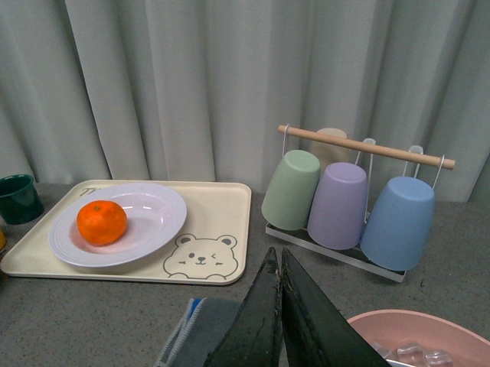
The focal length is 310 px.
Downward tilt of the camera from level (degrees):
30
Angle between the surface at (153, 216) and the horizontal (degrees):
18
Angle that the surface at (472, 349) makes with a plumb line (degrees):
11
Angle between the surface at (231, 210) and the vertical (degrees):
89
